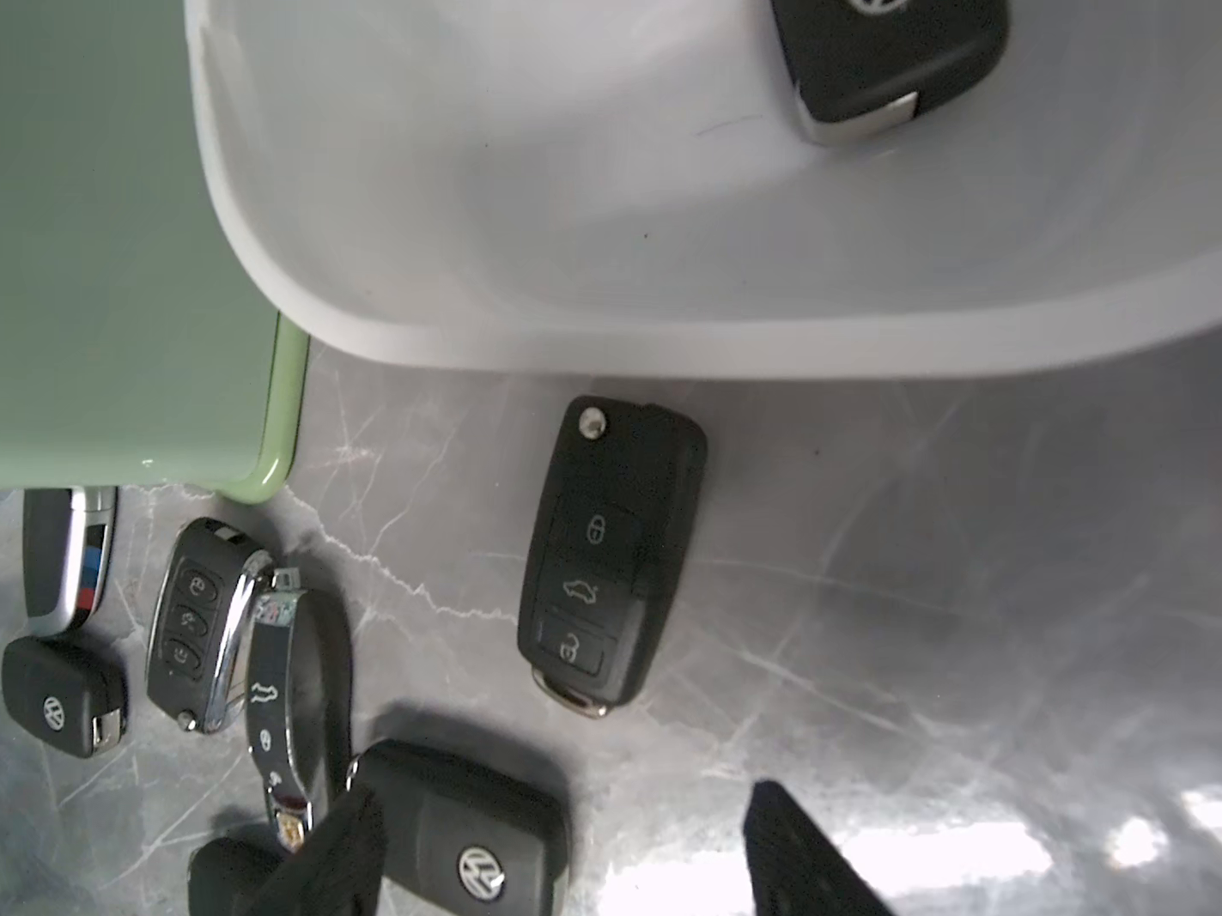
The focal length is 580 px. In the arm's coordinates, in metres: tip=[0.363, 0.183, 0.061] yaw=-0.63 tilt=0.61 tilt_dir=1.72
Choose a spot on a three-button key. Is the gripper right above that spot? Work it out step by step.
Three-button key: pixel (612, 555)
Going straight down, the gripper lands at: (637, 701)
Error right in the image ≈ 0.000 m
Error up in the image ≈ 0.036 m
Image right, in the arm's axes = (cos(yaw), sin(yaw)) = (cos(-0.63), sin(-0.63)) = (0.808, -0.589)
Image up, in the arm's axes = (-sin(yaw), cos(yaw)) = (0.589, 0.808)
Move = error right * image right + error up * image up = 0.000 * (0.808, -0.589) + 0.036 * (0.589, 0.808) = (0.021, 0.029) m
New position = tip + move = (0.363, 0.183) + (0.021, 0.029) = (0.384, 0.212) m
Distance to move = sqrt(0.021^2 + 0.029^2) = 0.036 m
Lined up (within 0.02 m)? 0.036 >= 0.02, so no
